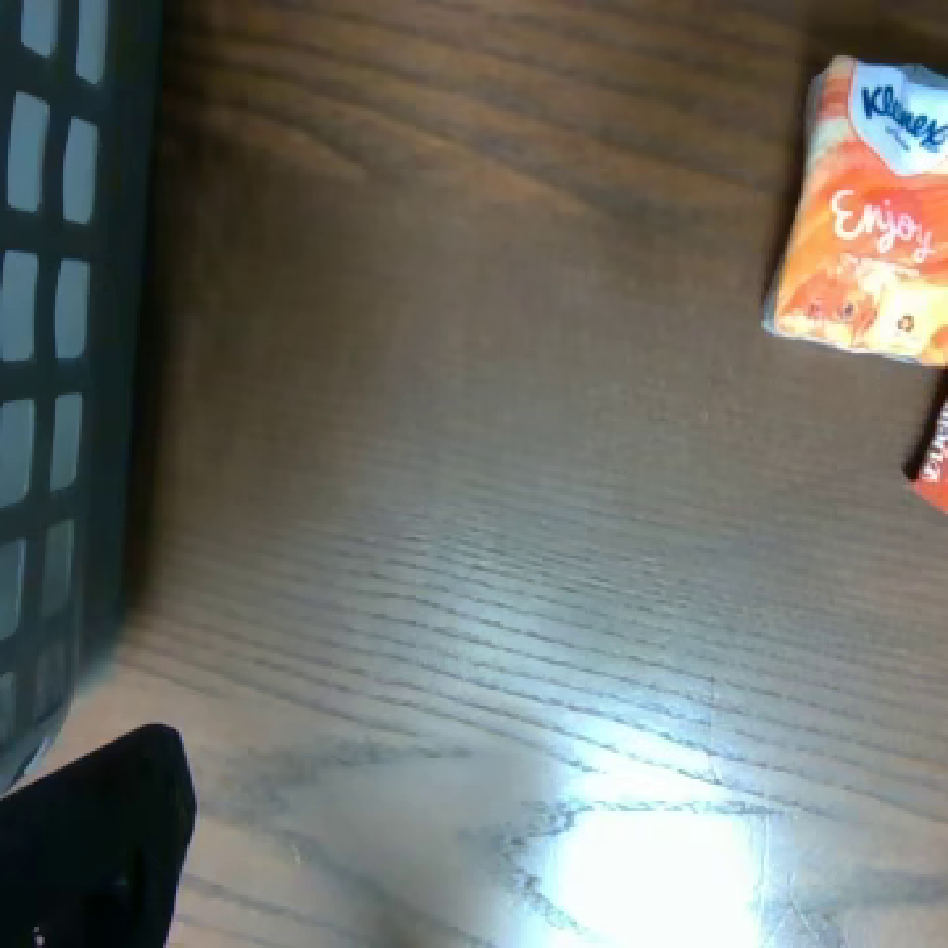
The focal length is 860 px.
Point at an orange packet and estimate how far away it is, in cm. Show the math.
Pixel: (904, 127)
Opposite edges: (859, 350), (917, 67)
Apparent size = sqrt((917 - 859)**2 + (350 - 67)**2) = 289 px
Actual size ~ 7.6 cm
Distance from the camera = focal length * actual size / apparent size = 860 * 7.6 / 289 = 22.6 cm
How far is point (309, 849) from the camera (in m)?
0.303
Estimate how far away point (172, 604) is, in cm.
29.4
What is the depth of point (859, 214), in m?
0.224
